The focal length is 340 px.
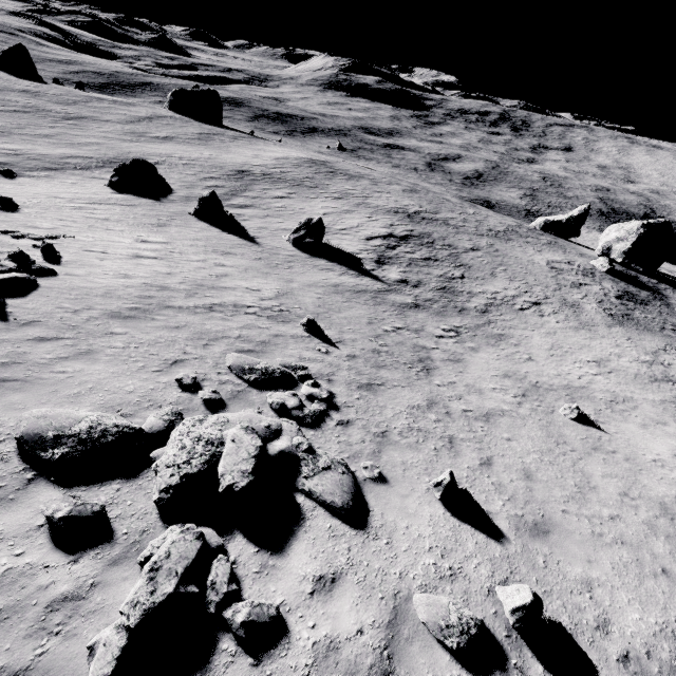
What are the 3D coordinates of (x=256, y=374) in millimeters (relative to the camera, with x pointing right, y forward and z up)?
(-2399, 9906, -1068)

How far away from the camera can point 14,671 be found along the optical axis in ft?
12.0

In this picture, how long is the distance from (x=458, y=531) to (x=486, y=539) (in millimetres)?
596

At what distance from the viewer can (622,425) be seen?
537 inches

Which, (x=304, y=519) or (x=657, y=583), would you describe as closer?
(x=304, y=519)

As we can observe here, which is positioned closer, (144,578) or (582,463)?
(144,578)

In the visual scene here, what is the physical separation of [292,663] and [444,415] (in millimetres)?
8072

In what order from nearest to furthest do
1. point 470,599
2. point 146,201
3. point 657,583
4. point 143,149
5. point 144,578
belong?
point 144,578, point 470,599, point 657,583, point 146,201, point 143,149

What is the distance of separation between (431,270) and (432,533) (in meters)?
22.5

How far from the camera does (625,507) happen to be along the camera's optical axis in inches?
362

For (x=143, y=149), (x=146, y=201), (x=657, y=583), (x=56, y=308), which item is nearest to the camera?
(x=657, y=583)

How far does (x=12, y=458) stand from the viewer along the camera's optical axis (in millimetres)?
5766

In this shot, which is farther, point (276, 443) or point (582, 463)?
point (582, 463)

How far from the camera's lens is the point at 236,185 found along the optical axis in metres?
37.7

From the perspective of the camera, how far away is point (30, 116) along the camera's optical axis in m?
51.1

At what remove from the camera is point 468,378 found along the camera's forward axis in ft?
46.7

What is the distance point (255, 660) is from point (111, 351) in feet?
26.5

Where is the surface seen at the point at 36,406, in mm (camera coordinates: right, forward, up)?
(-6179, 6926, -1396)

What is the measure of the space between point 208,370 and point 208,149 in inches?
2094

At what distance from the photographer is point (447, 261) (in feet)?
95.1

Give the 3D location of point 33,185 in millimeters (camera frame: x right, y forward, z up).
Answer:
(-25666, 28469, 12855)

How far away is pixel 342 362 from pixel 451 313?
1085cm

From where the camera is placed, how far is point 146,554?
490 cm
